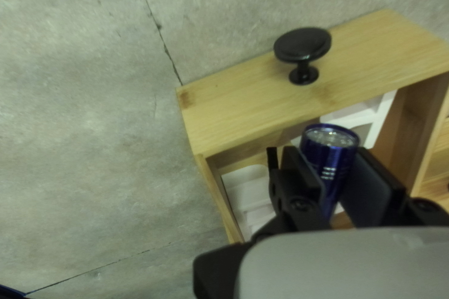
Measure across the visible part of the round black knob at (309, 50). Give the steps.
Physical span: about 2.3 cm
Edges: (290, 62), (331, 39)
Span in the image = sqrt((331 - 290)^2 + (62 - 39)^2) = 47 px
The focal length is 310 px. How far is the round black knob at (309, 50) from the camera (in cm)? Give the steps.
Distance = focal length * physical span / span in the image = 310 * 2.3 / 47 = 15.2 cm
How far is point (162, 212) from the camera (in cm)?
34.4
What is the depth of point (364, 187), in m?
0.136
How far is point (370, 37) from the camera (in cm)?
18.9
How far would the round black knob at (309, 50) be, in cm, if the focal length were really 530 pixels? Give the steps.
Distance = focal length * physical span / span in the image = 530 * 2.3 / 47 = 25.9 cm
